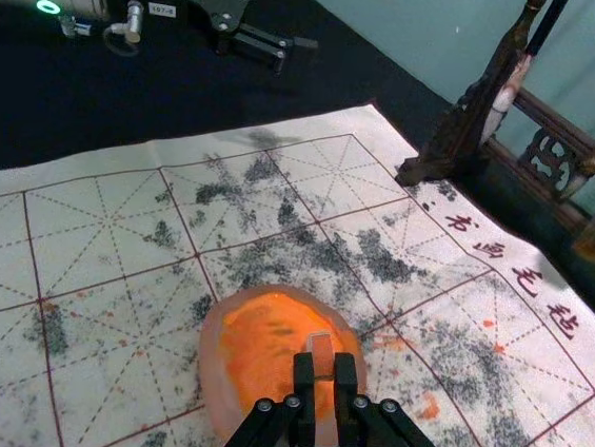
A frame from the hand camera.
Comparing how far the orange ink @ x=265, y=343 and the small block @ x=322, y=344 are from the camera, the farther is the orange ink.
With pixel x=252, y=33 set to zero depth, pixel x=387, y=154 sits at 12.4cm.
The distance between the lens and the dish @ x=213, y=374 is 22.1cm.
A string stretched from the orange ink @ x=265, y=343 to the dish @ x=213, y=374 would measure 3.5cm.
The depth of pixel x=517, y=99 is 31.1cm.
